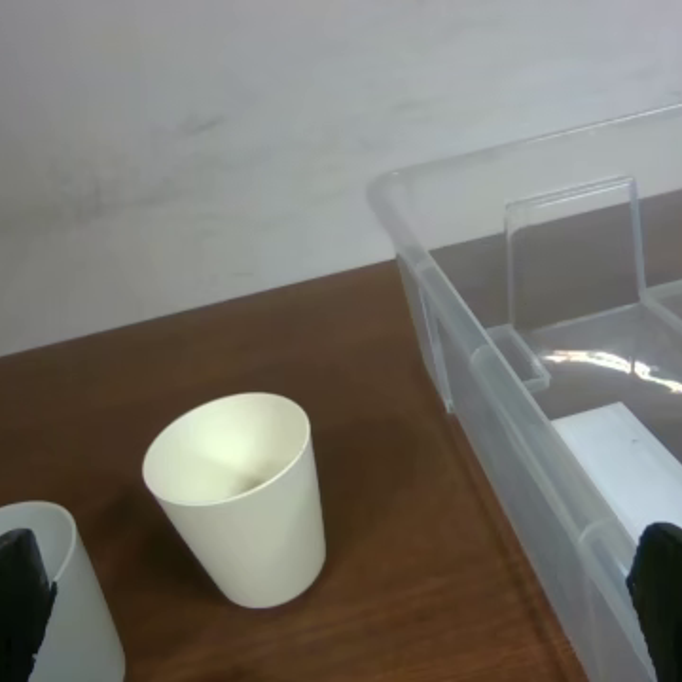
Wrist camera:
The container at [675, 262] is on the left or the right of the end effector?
Right.
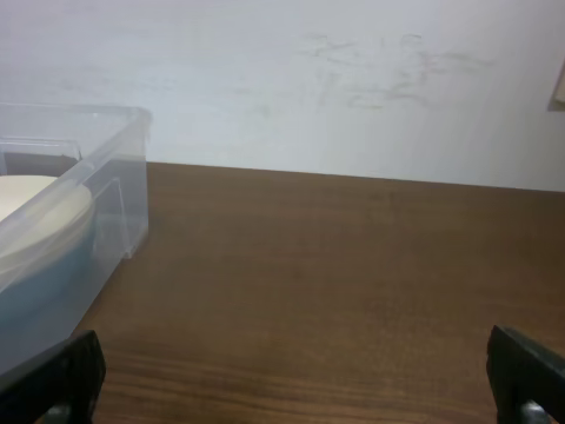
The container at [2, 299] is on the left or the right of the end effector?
Left.
